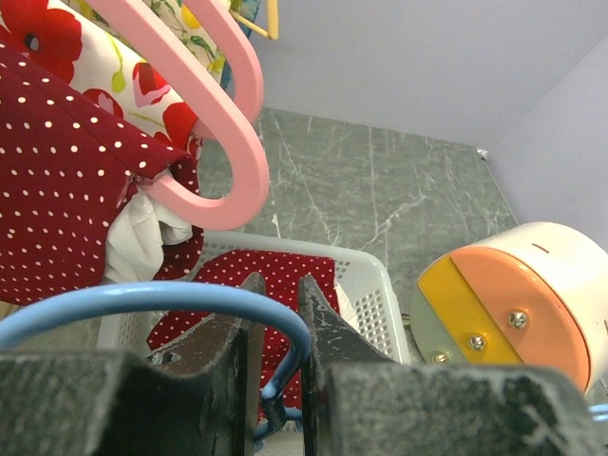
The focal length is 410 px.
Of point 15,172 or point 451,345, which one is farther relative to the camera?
point 451,345

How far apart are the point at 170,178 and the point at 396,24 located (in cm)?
68.7

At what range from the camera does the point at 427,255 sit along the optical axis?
0.78m

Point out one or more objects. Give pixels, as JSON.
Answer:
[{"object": "blue wire hanger", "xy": [138, 299]}]

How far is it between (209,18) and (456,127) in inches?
36.07

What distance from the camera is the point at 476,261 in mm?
512

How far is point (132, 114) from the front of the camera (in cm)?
25.9

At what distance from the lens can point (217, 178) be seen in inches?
27.44

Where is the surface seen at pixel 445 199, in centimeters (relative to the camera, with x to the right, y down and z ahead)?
(31.0, -6.2, 90.4)

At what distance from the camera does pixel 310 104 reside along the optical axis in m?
0.87

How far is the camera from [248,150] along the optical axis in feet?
0.56

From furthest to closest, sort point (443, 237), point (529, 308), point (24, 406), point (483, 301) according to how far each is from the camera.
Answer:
point (443, 237) → point (483, 301) → point (529, 308) → point (24, 406)

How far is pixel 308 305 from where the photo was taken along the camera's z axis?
10.8 centimetres

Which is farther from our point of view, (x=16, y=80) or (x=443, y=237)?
(x=443, y=237)

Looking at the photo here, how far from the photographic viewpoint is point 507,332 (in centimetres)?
49.4

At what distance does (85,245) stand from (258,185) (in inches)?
4.29

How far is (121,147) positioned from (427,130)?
916 millimetres

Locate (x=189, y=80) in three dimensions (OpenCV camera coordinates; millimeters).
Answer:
(-45, -58, 160)
